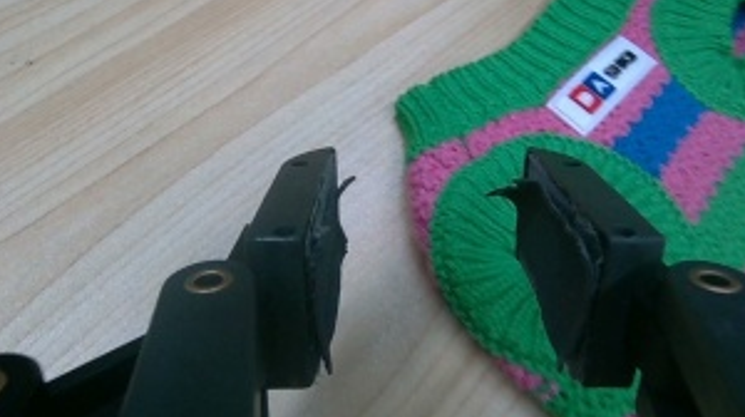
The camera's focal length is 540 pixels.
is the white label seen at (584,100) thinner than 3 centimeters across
Yep.
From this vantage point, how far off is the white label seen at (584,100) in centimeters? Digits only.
15.5
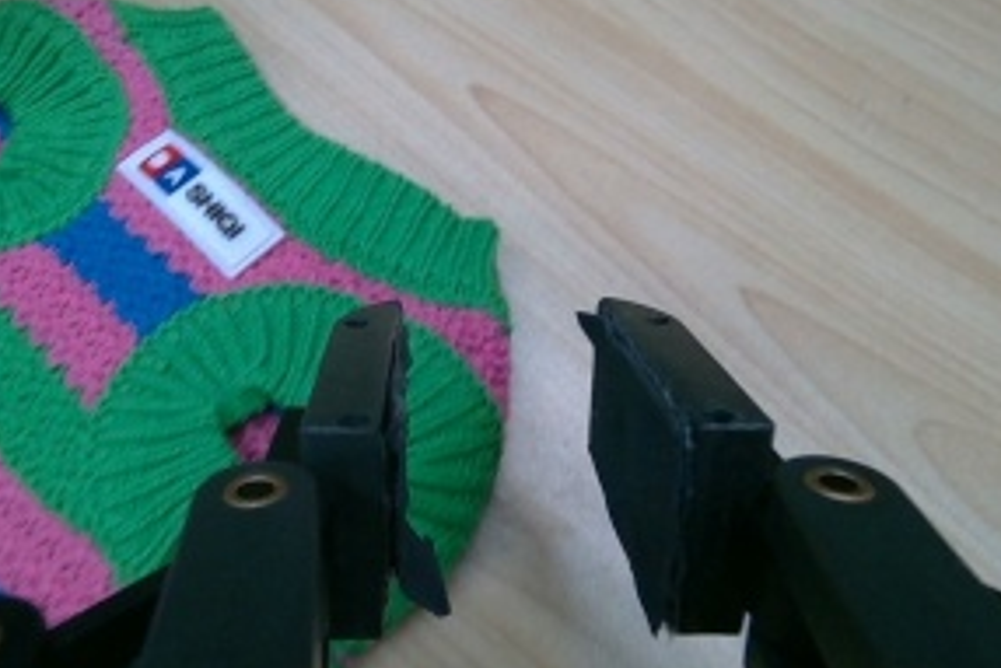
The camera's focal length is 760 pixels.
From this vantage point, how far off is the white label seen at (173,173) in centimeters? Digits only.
15.9
